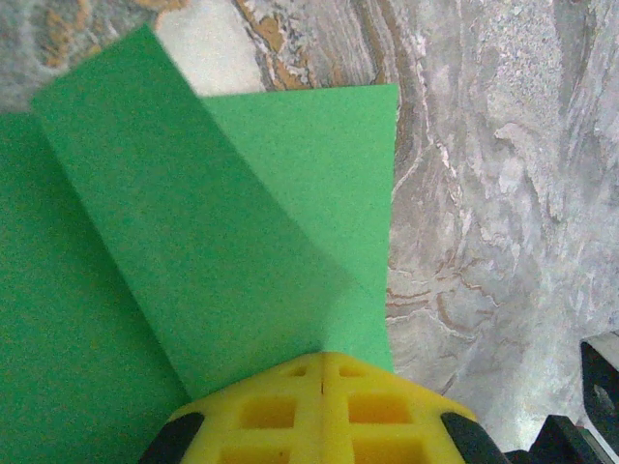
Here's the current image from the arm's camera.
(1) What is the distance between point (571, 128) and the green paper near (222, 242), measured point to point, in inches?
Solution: Straight line: 8.0 inches.
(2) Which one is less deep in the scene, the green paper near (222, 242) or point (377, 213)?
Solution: Should be the green paper near (222, 242).
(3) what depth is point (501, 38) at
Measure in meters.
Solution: About 0.121 meters from the camera.
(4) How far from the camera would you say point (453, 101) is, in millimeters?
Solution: I'd estimate 110 millimeters.
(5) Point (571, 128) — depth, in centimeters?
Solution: Its depth is about 19.3 centimeters.
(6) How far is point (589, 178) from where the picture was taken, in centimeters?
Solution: Depth: 24.4 centimeters.
